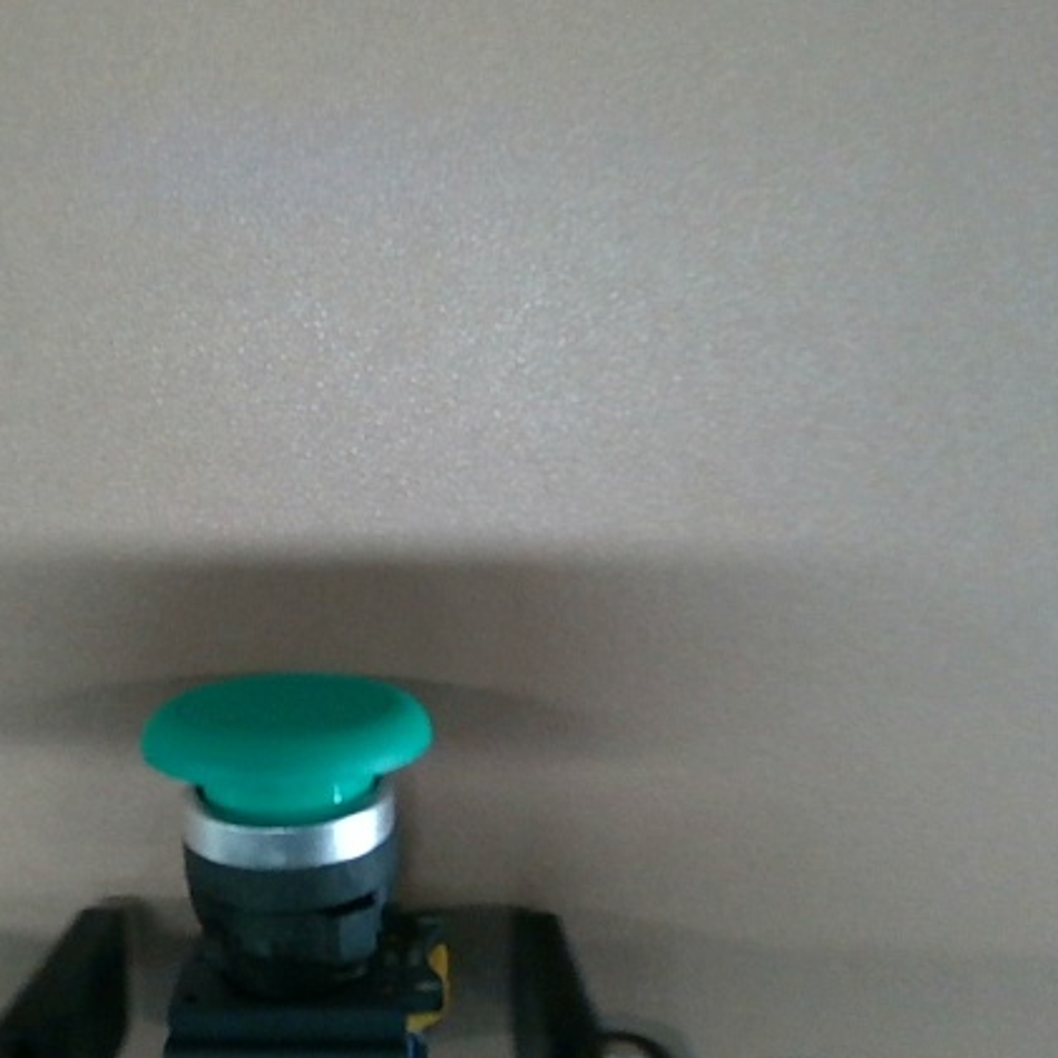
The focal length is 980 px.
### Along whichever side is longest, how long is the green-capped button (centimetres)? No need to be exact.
4 cm or so.

